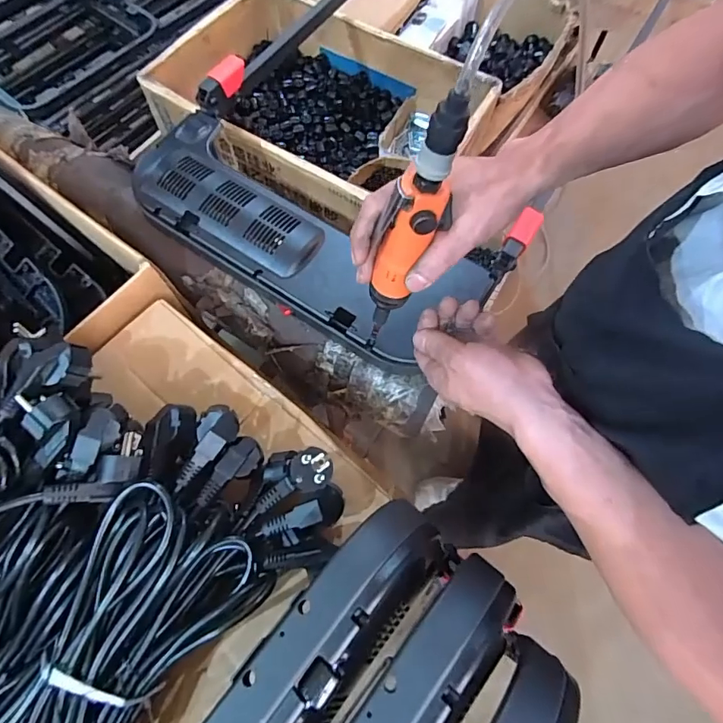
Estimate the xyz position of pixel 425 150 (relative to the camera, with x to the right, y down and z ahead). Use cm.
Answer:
(4.1, -13.9, 29.7)

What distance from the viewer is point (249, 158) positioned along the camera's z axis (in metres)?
0.721

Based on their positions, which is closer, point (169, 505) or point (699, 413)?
point (699, 413)

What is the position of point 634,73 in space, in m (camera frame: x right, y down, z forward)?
(0.226, -0.238, 0.371)

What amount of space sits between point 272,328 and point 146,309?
14.7 centimetres

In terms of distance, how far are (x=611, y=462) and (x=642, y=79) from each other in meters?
0.312

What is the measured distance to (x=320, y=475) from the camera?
0.400 m

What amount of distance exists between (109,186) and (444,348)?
1.720ft

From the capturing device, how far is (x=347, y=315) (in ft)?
1.777

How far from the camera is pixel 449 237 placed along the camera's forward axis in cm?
36.0

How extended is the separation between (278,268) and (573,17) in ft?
2.862

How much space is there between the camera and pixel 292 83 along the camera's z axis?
2.896 feet

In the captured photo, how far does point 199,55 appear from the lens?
797 mm

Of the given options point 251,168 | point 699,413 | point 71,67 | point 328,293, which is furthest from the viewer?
point 71,67

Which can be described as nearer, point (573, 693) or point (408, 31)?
point (573, 693)

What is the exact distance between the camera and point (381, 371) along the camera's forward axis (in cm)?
56.1

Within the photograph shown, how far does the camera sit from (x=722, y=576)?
34.0cm

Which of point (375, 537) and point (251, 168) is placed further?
point (251, 168)

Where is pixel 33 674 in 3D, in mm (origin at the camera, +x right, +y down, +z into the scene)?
(-239, 225, 361)

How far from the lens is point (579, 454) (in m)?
0.388

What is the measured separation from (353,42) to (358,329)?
61.0cm

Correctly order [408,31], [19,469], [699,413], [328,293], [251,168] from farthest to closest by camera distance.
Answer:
1. [408,31]
2. [251,168]
3. [328,293]
4. [19,469]
5. [699,413]

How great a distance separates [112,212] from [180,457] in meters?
0.384
